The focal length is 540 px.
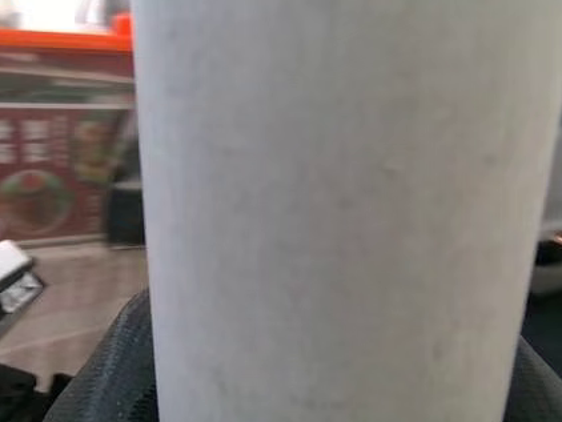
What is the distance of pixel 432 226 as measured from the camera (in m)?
0.055

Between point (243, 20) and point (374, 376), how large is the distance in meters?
0.036

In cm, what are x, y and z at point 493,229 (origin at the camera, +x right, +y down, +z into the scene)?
(2.2, 0.2, 5.8)

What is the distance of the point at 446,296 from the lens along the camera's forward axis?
5.6cm

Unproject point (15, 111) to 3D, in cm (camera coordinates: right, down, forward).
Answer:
(-29.3, -10.9, 57.7)

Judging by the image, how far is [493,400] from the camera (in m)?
0.058

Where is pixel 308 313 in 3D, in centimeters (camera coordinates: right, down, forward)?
(0.2, 1.0, 5.3)

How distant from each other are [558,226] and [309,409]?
61.2 centimetres

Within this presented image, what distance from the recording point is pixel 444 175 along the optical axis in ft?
0.178

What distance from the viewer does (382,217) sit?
0.054 m

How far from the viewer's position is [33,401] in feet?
0.815

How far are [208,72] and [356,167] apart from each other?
1.7cm

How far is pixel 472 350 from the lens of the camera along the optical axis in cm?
5.7

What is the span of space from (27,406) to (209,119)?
0.790 ft

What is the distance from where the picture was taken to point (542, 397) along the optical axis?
6.6 centimetres

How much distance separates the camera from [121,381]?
6.3cm
